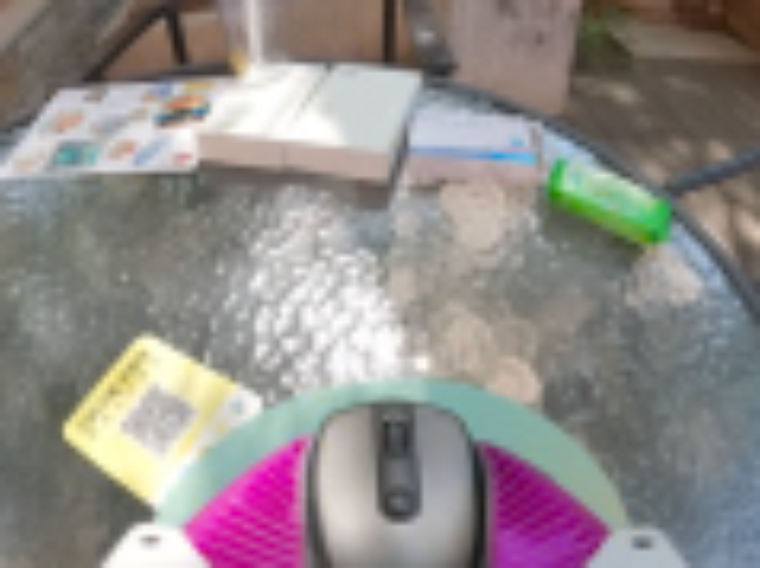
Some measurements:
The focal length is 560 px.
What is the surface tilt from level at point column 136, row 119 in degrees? 1
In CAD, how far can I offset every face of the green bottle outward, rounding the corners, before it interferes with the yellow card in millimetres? 239
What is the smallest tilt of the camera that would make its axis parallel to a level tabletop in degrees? 49
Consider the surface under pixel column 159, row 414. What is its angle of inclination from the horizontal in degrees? 0
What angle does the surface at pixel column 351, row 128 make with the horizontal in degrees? 2
